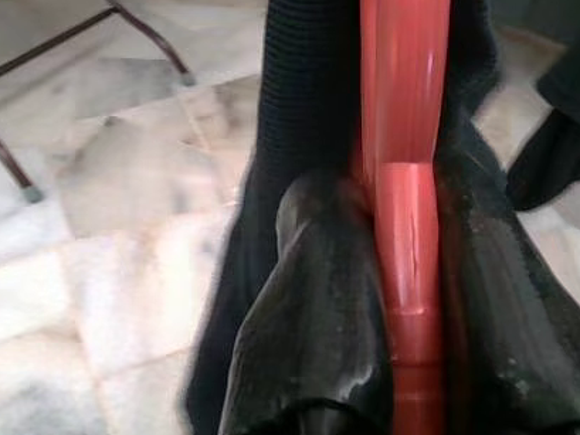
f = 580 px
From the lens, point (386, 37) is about 6.7 centimeters away.
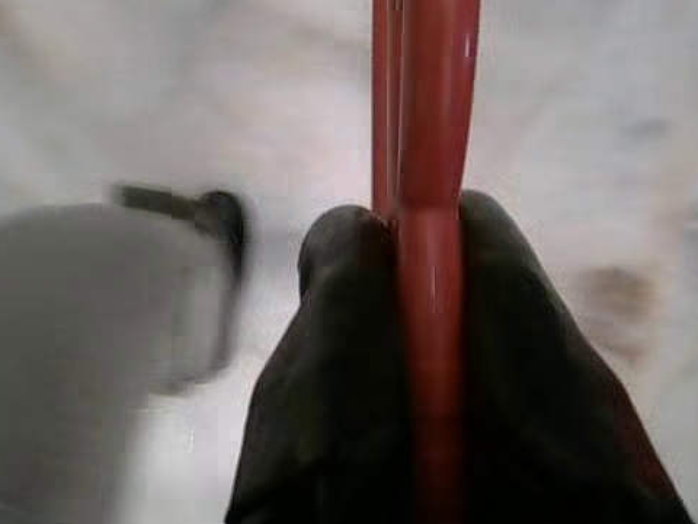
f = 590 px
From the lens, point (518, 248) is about 7.5 centimeters away.
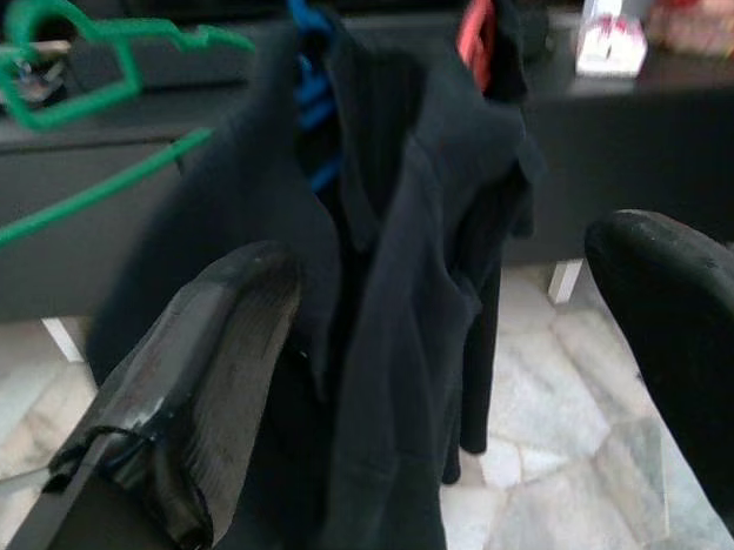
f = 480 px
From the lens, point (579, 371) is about 99.6 centimeters away.
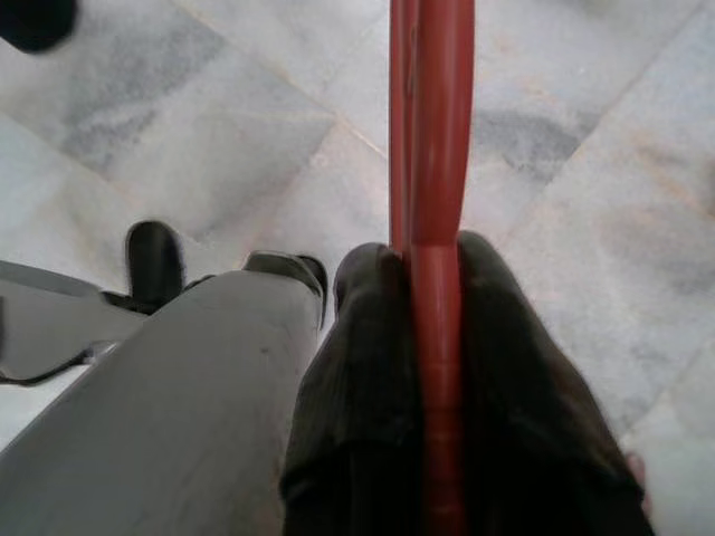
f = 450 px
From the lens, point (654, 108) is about 62.2 centimeters away.
